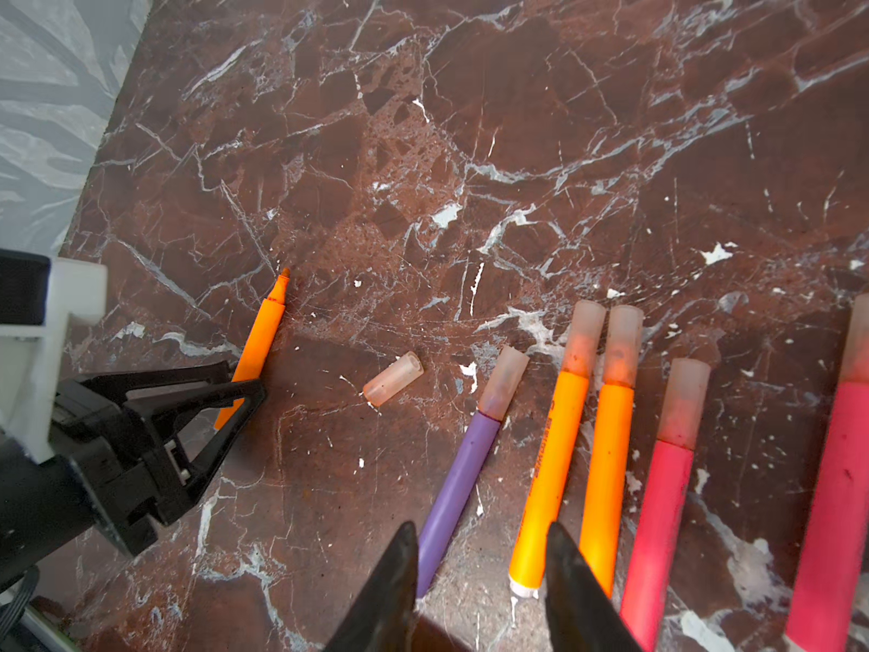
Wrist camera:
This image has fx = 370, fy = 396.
Moving the center of a region of interest from the orange pen at (263, 331) over to the purple pen at (498, 392), is the horizontal move to the left or right? Return JSON. Answer: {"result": "right"}
If the camera rolled a half turn around its lens axis, which side of the image would the orange pen at (263, 331) be on, right or left? Return JSON. Answer: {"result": "right"}
If the pinkish pen cap at (625, 315) were put where the orange pen at (263, 331) is and the orange pen at (263, 331) where the pinkish pen cap at (625, 315) is, would the orange pen at (263, 331) be moving away from the camera? Return JSON. Answer: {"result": "no"}
If the camera rolled a half turn around its lens axis, which side of the image would the pinkish pen cap at (625, 315) be on, right or left? Return JSON. Answer: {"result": "left"}
With view-space z negative in front of the camera, would the pinkish pen cap at (625, 315) or the orange pen at (263, 331) have a z of greater magnitude? Answer the pinkish pen cap at (625, 315) or the orange pen at (263, 331). Return JSON. Answer: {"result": "the orange pen"}
After a vertical flip of this frame, where would the pinkish pen cap at (625, 315) appear: left or right? Return JSON. Answer: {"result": "right"}
